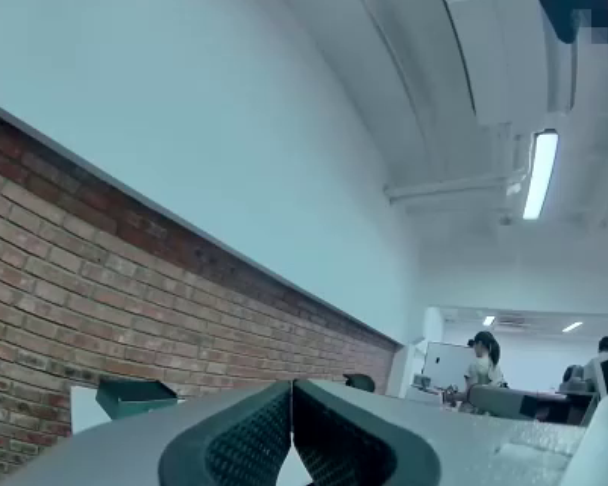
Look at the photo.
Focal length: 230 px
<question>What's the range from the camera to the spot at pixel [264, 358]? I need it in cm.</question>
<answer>118.0 centimeters</answer>
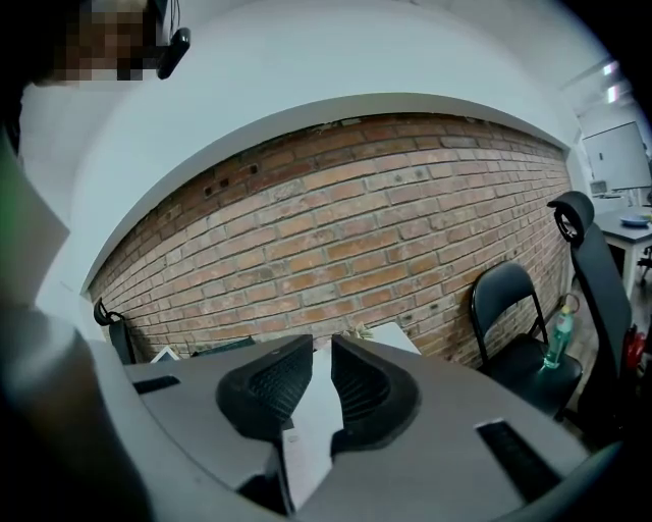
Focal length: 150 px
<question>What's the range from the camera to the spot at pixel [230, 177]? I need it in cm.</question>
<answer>45.9 centimeters</answer>
